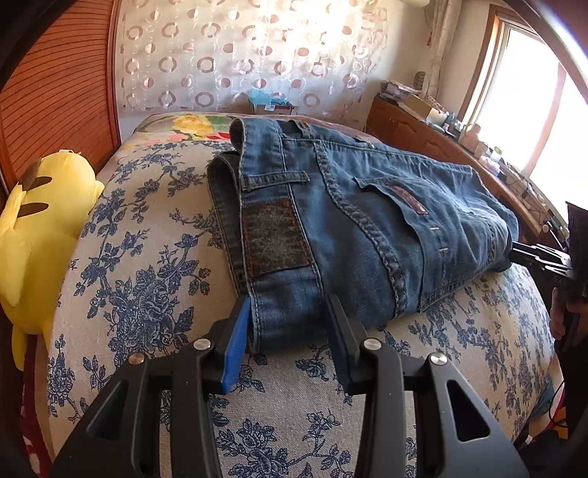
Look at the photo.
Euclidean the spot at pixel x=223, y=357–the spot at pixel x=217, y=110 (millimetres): 1915
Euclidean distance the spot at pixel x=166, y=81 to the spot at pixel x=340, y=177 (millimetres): 1834
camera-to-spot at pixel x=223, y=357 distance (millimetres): 68
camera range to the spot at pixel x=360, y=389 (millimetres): 62
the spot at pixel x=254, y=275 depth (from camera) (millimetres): 124
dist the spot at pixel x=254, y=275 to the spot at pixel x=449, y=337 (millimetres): 158
